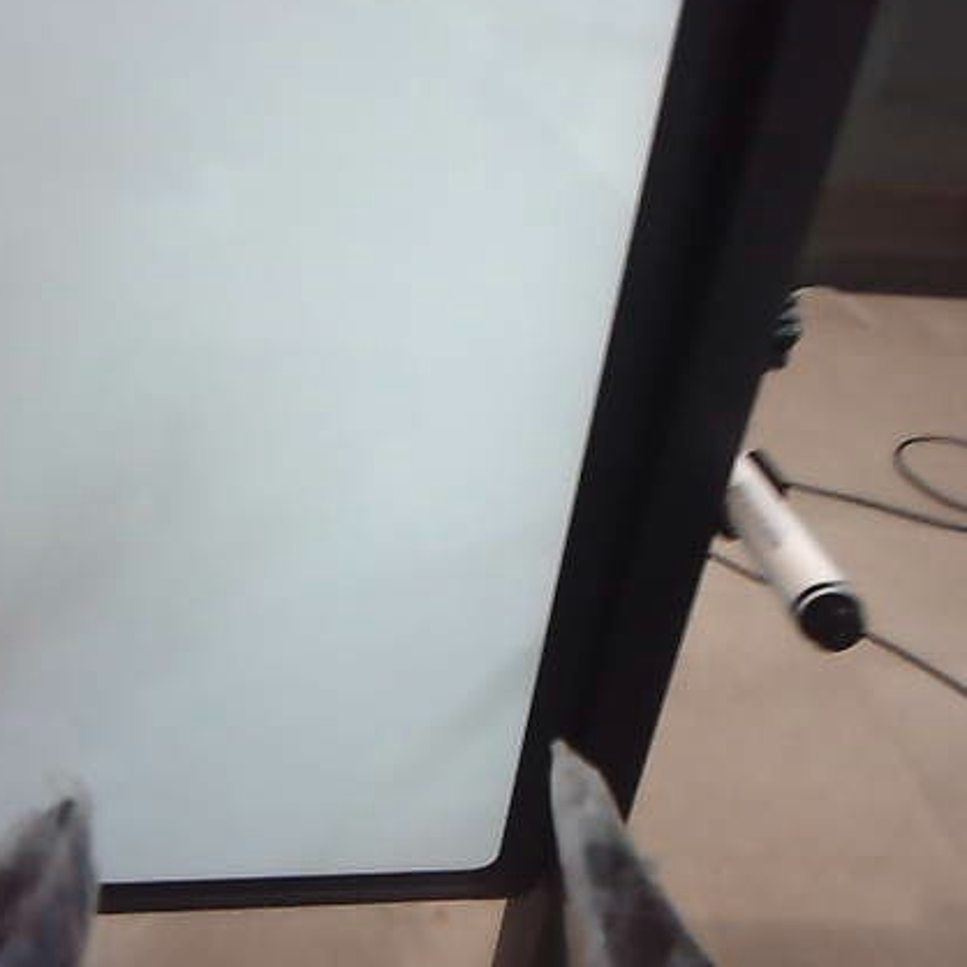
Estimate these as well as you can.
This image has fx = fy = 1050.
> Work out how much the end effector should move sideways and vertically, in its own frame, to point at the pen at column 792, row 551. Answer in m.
0.095 m to the right, then 0.082 m down
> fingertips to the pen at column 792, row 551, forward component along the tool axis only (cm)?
14.0 cm
